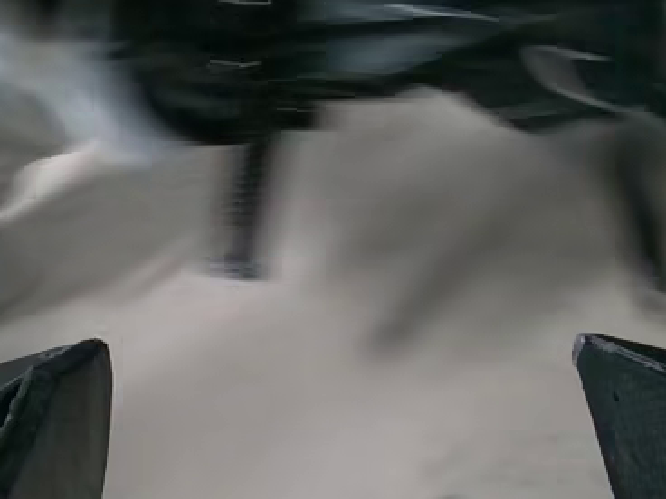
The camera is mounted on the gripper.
Input: How far are the surface at x=84, y=286 and the surface at x=312, y=360 from each other? Use a full sentence.
Output: The estimated distance from the surface at x=312, y=360 to the surface at x=84, y=286 is 10.9 centimetres.
Input: What is the true 3D distance from the surface at x=120, y=264 to the surface at x=281, y=120? Use a full sentence.
Output: The Euclidean distance from the surface at x=120, y=264 to the surface at x=281, y=120 measures 12.6 centimetres.
Input: Tell me the depth offset from the surface at x=281, y=120 to the surface at x=312, y=360. Use a full sentence.
Output: The depth offset of the surface at x=312, y=360 relative to the surface at x=281, y=120 is 4.3 centimetres.
Input: Estimate the camera's range to the surface at x=120, y=264. Use a full sentence.
Output: The surface at x=120, y=264 sits 26.5 centimetres from the camera.
Input: At what distance from the camera does the surface at x=619, y=427 appear? Use a full sentence.
Output: The z-distance from the camera to the surface at x=619, y=427 is 9.3 centimetres.
